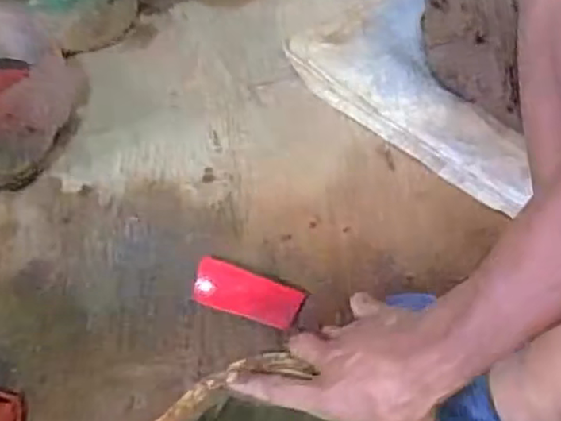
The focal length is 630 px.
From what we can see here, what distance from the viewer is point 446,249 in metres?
0.67

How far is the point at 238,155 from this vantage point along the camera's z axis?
2.514 feet

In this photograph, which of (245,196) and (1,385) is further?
(245,196)

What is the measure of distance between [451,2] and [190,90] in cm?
35.5

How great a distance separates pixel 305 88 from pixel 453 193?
9.98 inches

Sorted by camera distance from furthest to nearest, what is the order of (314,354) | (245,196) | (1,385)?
(245,196), (1,385), (314,354)

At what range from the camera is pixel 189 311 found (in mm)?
639

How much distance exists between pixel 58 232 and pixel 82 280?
73mm

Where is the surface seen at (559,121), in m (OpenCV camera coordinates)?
(0.189, -0.059, 0.405)

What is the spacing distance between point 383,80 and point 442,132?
11.6cm

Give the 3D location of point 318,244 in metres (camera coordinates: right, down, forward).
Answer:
(0.043, 0.033, 0.690)

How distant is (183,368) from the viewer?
60.4cm

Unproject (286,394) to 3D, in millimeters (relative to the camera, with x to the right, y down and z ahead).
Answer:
(8, 134, 499)

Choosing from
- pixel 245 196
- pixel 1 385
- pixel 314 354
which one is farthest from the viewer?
pixel 245 196

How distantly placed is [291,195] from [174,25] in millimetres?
333

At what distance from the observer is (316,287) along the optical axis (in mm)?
656

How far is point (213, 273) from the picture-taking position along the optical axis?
0.65 meters

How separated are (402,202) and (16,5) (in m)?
0.53

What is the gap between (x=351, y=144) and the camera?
0.78 m

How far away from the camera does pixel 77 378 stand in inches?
24.05

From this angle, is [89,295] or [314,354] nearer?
[314,354]

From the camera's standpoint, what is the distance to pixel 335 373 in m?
0.47
